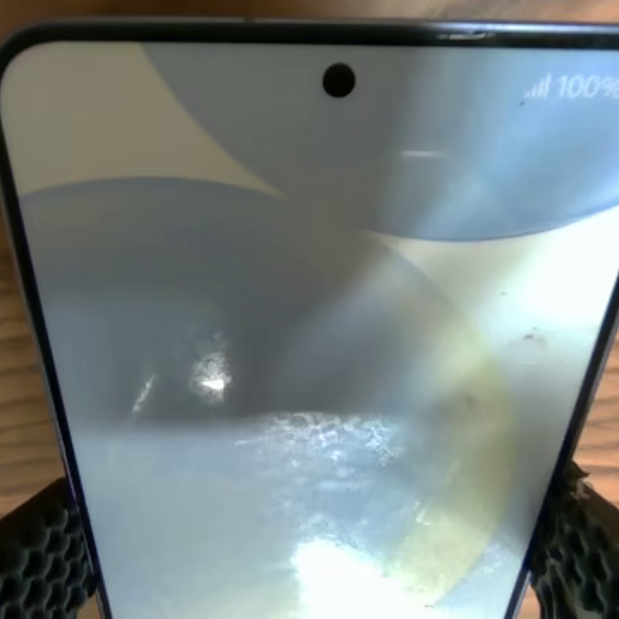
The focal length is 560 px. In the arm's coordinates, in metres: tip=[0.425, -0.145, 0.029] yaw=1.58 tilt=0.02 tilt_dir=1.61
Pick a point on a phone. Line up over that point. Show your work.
Phone: pixel (329, 207)
Going straight down, the gripper lands at: (285, 508)
Error right in the picture ≈ 0.004 m
Error up in the picture ≈ 0.054 m
Picture right, in the arm's axes = (cos(yaw), sin(yaw)) = (cos(1.58), sin(1.58)) = (-0.009, 1.000)
Picture up, in the arm's axes = (-sin(yaw), cos(yaw)) = (-1.000, -0.009)
Move = error right × picture right + error up × picture up = 0.004 × (-0.009, 1.000) + 0.054 × (-1.000, -0.009) = (-0.054, 0.004) m
Goal = tip + move = (0.425, -0.145) + (-0.054, 0.004) = (0.371, -0.141) m
Length of the move = √((-0.054)² + 0.004²) = 0.054 m
Lined up to begin with (within 0.02 m)? 0.054 ≥ 0.02, so no
